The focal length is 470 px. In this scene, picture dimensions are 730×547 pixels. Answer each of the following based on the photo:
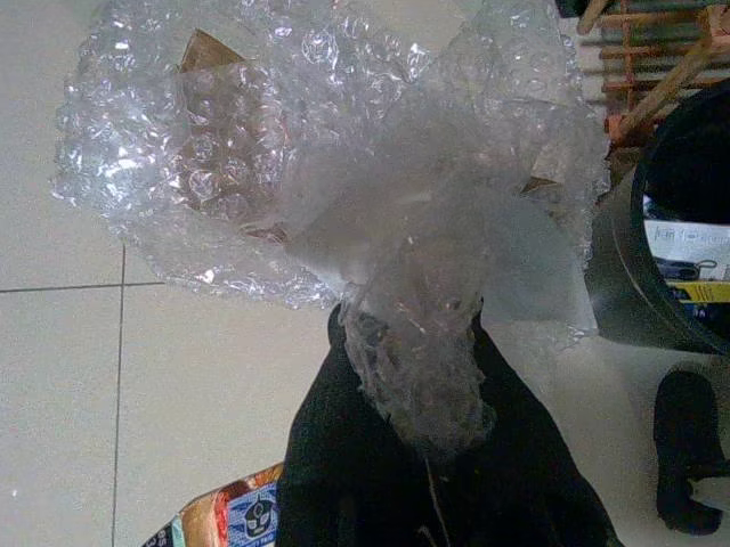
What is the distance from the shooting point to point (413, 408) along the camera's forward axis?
6.1 cm

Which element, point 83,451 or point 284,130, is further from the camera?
point 83,451

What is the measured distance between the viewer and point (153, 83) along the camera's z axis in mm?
118

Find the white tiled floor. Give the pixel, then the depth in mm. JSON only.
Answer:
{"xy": [69, 399], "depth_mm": 675}

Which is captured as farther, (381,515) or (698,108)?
(698,108)

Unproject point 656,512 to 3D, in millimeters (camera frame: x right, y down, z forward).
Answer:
(362, 301, 581)

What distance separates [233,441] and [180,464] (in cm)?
8.2

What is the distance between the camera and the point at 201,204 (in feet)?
0.375

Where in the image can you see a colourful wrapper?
[229,519]

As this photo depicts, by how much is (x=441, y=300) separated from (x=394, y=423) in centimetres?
1.8

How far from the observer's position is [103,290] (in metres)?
0.693

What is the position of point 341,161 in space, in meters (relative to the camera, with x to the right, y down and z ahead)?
(-0.006, -0.025, 0.104)

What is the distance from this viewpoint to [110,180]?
12.0 cm

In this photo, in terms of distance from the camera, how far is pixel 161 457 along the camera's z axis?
2.143 feet

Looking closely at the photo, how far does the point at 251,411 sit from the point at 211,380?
74mm

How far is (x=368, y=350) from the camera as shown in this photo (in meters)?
0.064

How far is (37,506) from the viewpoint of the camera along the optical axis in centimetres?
65.7

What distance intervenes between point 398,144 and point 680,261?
573mm

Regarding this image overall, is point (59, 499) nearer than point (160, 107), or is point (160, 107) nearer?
point (160, 107)
